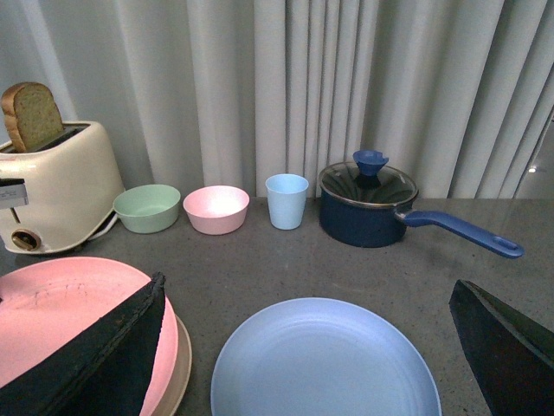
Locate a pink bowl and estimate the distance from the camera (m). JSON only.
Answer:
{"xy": [217, 209], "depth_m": 0.656}

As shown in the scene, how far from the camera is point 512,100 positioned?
61.6 cm

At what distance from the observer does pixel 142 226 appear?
0.587 metres

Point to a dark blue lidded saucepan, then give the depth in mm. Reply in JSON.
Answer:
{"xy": [368, 204], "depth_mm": 528}

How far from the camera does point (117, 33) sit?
22.37 inches

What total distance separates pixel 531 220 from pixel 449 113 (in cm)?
25.8

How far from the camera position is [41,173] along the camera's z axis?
1.554 feet

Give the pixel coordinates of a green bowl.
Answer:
(148, 209)

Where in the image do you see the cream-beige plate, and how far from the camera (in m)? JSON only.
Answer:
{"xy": [180, 365], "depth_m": 0.351}

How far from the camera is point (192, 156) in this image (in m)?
0.710

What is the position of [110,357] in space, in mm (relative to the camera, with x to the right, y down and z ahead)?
(-35, 30, 72)

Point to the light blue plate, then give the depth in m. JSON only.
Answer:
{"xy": [325, 365], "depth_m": 0.378}

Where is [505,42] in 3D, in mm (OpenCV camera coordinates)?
(379, -281, 567)

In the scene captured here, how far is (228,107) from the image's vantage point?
634mm

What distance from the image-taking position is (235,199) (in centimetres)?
65.0

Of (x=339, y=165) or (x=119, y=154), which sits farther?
(x=119, y=154)

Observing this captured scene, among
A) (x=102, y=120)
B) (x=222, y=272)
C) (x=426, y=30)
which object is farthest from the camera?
(x=102, y=120)

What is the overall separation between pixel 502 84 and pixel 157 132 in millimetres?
624

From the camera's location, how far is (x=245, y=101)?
65.6 cm

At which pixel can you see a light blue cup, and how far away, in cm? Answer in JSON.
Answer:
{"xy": [286, 199], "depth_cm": 57.7}

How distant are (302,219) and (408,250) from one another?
0.632 feet

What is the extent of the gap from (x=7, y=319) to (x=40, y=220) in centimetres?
16.6

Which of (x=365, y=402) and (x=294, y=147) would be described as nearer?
(x=365, y=402)
